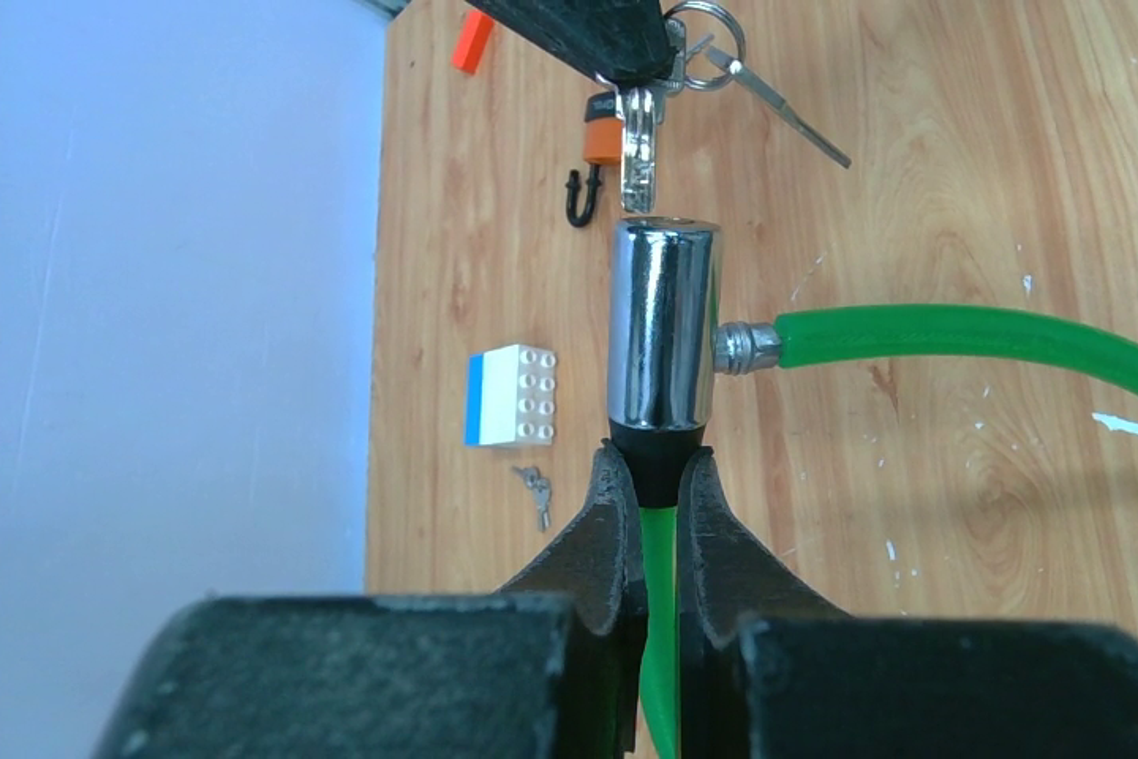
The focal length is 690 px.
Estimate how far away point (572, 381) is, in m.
0.453
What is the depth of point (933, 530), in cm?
28.7
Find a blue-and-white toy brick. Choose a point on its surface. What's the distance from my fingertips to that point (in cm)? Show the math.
Where the fingertips would meet: pixel (665, 466), depth ~ 14.9 cm
Blue-and-white toy brick: pixel (512, 372), depth ~ 44.8 cm
Forward = object depth - fingertip depth = 44.8 - 14.9 = 29.9 cm
Right of the fingertips ~ -10.2 cm
Down from the fingertips ~ -2.6 cm
Total distance = sqrt(forward**2 + right**2 + down**2) = sqrt(29.9**2 + (-10.2)**2 + (-2.6)**2) = 31.7 cm
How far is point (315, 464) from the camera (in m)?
0.615
